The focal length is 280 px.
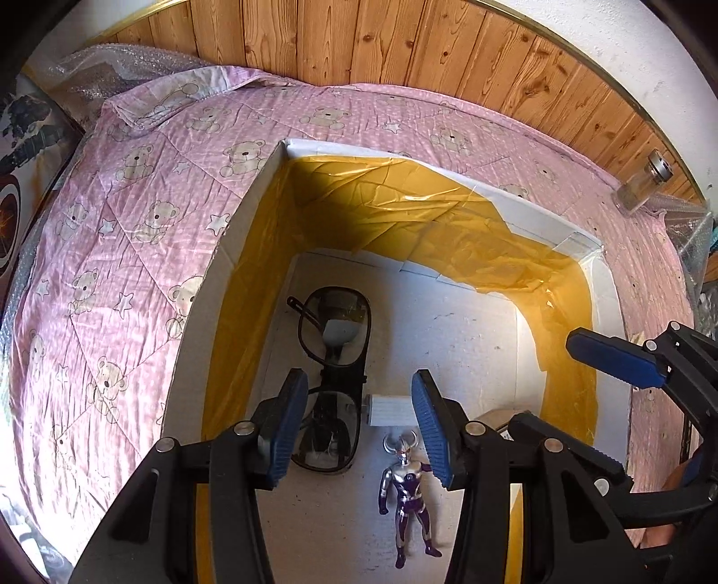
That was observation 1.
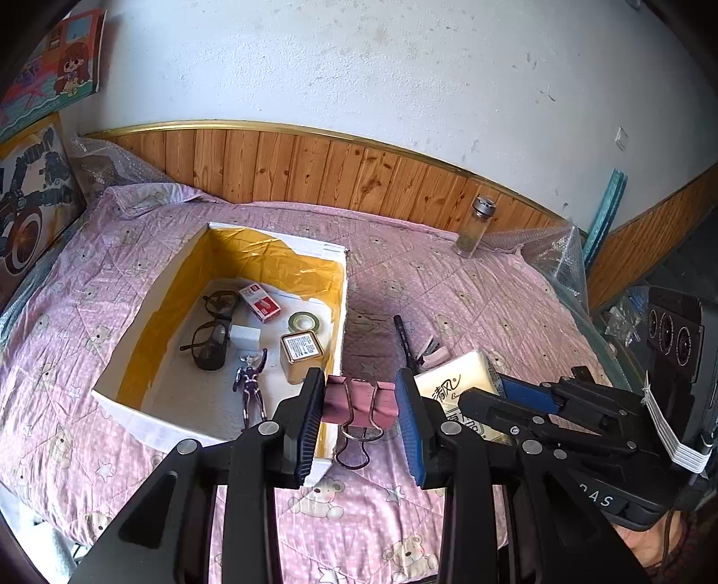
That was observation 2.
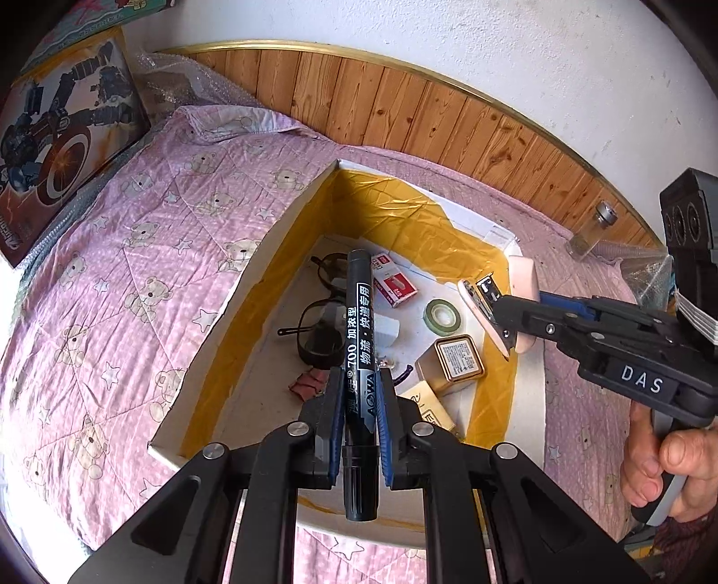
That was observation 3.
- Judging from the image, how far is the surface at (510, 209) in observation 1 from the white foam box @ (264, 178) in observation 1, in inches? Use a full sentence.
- The segment joining the surface at (510, 209) in observation 1 and the white foam box @ (264, 178) in observation 1 has a length of 5.5 inches.
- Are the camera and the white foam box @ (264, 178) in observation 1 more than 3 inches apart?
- Yes.
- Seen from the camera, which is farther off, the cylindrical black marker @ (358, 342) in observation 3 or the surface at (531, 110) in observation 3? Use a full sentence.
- Between the surface at (531, 110) in observation 3 and the cylindrical black marker @ (358, 342) in observation 3, the one that lies farther from the camera is the surface at (531, 110) in observation 3.
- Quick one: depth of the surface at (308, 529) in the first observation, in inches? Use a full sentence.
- The photo places the surface at (308, 529) in the first observation at a depth of 6.3 inches.
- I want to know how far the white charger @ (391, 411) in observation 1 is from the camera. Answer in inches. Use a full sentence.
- The camera sees the white charger @ (391, 411) in observation 1 at a depth of 6.8 inches.
